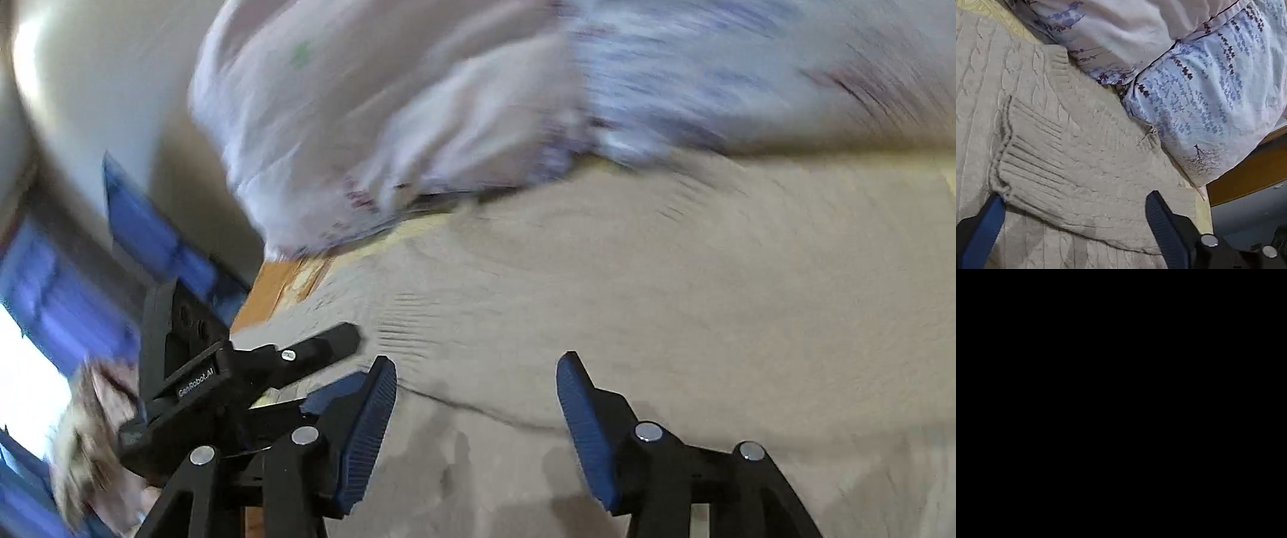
How long would a straight line from point <994, 195> to point <992, 27> be? Measure in inches.

Measured point to point, point <994, 195> and point <992, 27> are 5.1 inches apart.

What's the 3D distance point <1099, 254> to the ribbed cuff at <1025, 152>? Measure in inches.

Measured in 3D, the distance from point <1099, 254> to the ribbed cuff at <1025, 152> is 4.0 inches.

Is the camera closer to point <1178, 134> than to point <1073, 234>? True or false?

false

Which of point <1124, 256> and point <992, 27> is the camera farther from?

Of point <1124, 256> and point <992, 27>, the more remote from the camera is point <1124, 256>.

Depth reading at the ribbed cuff at <1025, 152>? Measure in inches.

Relative to the camera, the ribbed cuff at <1025, 152> sits at a depth of 5.4 inches.

Tell me the distance from the camera to point <994, 195>. Measure in inches.

The distance between the lens and point <994, 195> is 3.7 inches.

